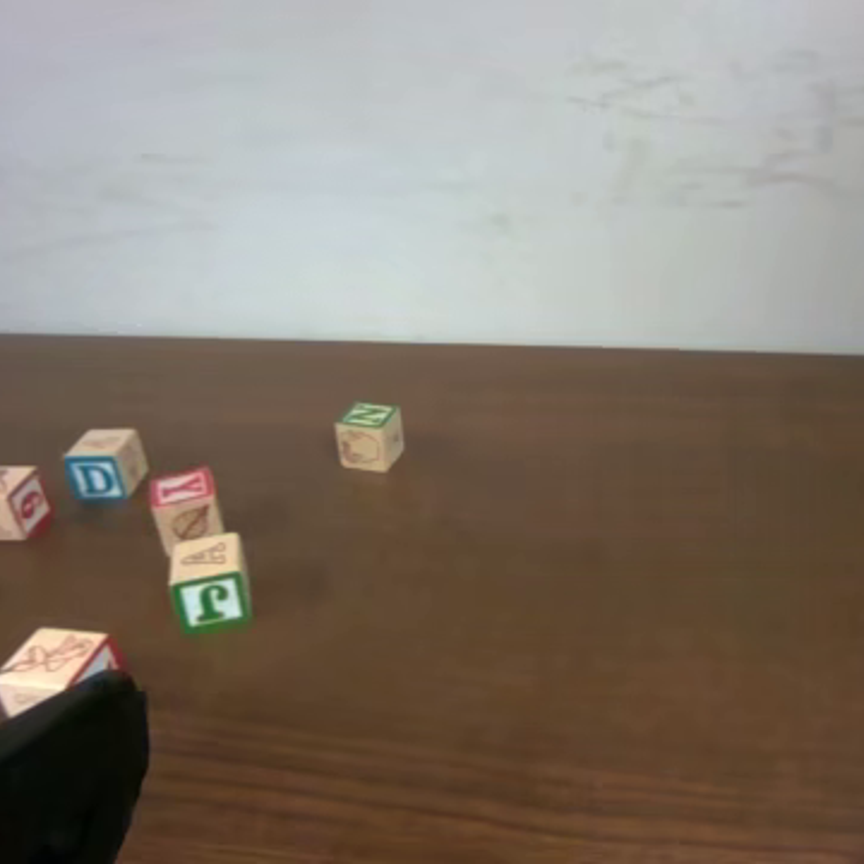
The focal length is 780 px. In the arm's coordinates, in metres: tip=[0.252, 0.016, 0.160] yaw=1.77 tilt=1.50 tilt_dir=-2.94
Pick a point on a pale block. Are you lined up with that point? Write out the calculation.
Pale block: at (58, 658)
Spot straight below the gripper: below the image
Offset right in the image ~ -0.182 m
Offset up in the image ~ 0.150 m
Image right, in the arm's axes = (cos(yaw), sin(yaw)) = (cos(1.77), sin(1.77)) = (-0.198, 0.980)
Image up, in the arm's axes = (-sin(yaw), cos(yaw)) = (-0.980, -0.198)
Move = offset right * image right + offset up * image up = -0.182 * (-0.198, 0.980) + 0.150 * (-0.980, -0.198) = (-0.111, -0.208) m
New position = tip + move = (0.252, 0.016) + (-0.111, -0.208) = (0.141, -0.192) m
Length of the move = sqrt((-0.111)**2 + (-0.208)**2) = 0.236 m
Lined up (within 0.02 m)? 0.236 >= 0.02, so no
